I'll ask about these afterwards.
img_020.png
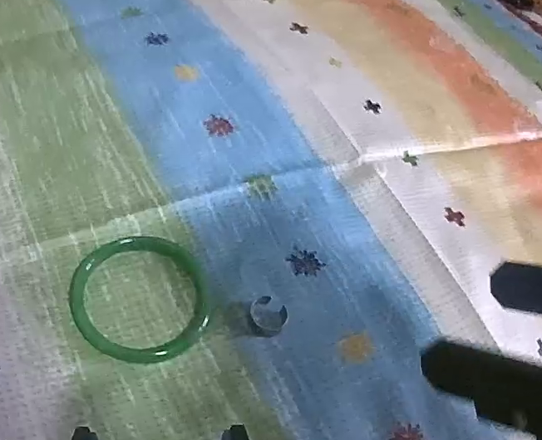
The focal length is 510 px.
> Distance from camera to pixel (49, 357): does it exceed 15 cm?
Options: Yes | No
Yes
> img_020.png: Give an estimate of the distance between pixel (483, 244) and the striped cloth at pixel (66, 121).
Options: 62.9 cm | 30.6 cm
30.6 cm
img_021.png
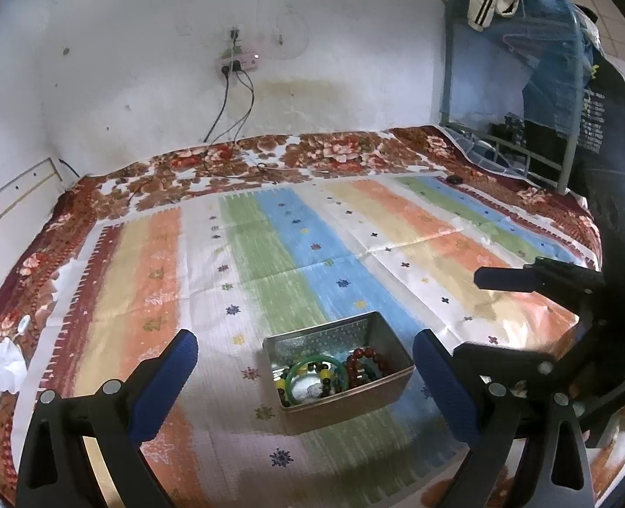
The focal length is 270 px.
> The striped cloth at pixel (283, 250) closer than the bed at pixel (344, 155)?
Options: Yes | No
Yes
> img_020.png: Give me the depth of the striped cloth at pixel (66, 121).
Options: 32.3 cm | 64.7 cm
32.3 cm
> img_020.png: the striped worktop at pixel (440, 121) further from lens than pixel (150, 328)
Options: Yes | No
Yes
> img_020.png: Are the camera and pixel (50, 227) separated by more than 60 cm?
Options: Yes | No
No
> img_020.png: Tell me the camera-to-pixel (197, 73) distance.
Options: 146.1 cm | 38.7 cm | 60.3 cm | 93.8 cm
38.7 cm
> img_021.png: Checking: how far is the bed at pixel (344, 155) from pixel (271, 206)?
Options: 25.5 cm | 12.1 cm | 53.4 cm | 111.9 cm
53.4 cm
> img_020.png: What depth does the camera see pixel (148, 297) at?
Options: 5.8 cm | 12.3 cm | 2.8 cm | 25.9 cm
25.9 cm
